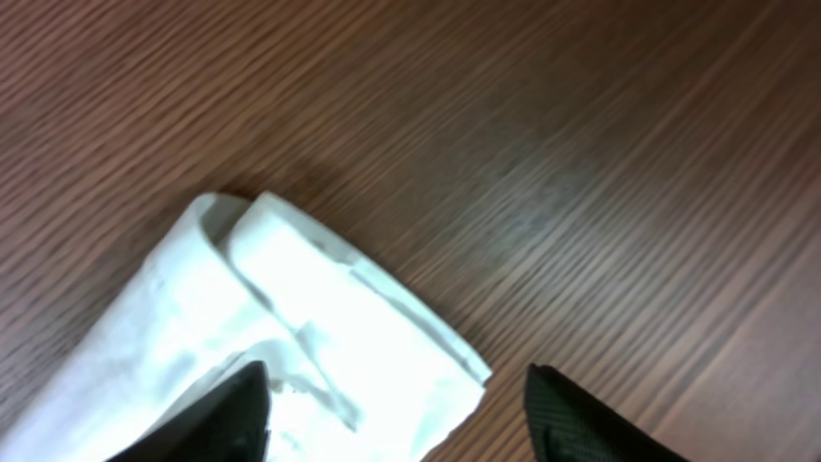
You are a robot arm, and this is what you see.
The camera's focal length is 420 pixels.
Question: Quick one: lateral offset from the jaws to the white cloth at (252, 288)? Roughly is fine. Say it as you would aloud.
Answer: left by six centimetres

Question: Moving forward 3 centimetres along where it's aimed, does the hand stay short of the white cloth? Write 1 for yes and 0 for no.
Answer: 1

